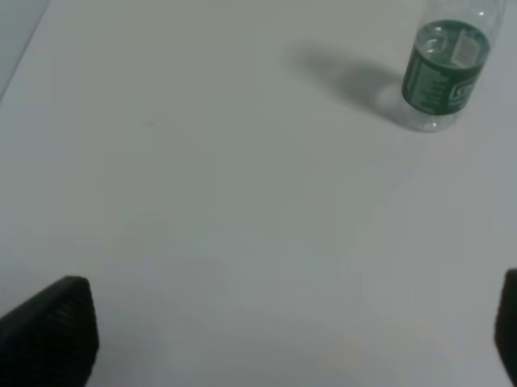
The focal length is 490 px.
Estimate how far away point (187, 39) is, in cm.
53.9
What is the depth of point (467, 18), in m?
0.37
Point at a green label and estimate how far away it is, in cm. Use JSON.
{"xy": [445, 68], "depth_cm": 38.7}
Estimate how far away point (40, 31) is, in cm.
55.7
